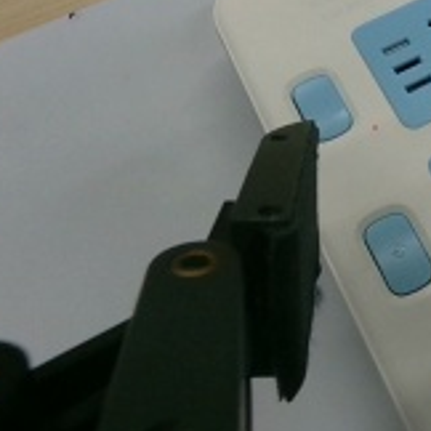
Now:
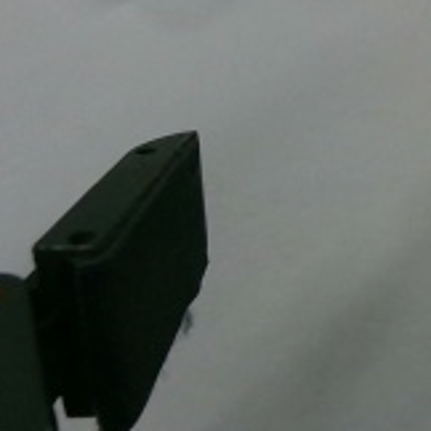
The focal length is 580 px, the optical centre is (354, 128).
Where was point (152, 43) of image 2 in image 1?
out of view
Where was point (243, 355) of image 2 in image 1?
out of view
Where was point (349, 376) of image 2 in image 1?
out of view
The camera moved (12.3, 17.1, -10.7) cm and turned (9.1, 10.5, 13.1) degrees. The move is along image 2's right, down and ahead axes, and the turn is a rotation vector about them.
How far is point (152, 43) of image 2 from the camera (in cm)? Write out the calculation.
Same point in image 1: out of view, so can't triangulate
Depth ≈ 20.7 cm
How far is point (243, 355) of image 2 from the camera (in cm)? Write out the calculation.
Same point in image 1: out of view, so can't triangulate
Depth ≈ 14.8 cm
